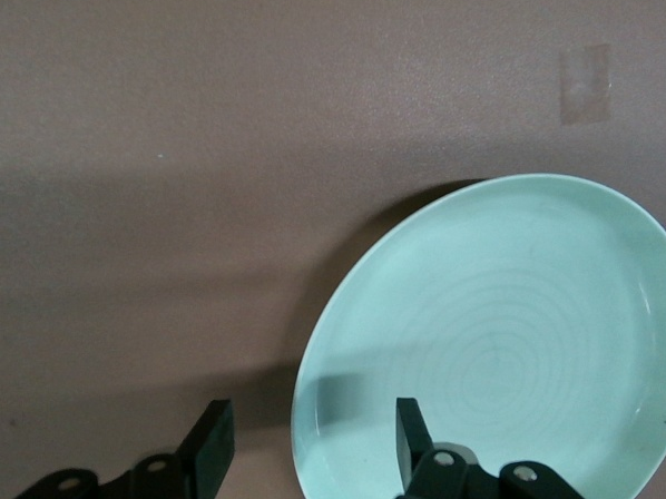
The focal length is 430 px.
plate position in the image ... <506, 340>
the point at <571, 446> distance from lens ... 21.0 cm
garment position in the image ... not visible
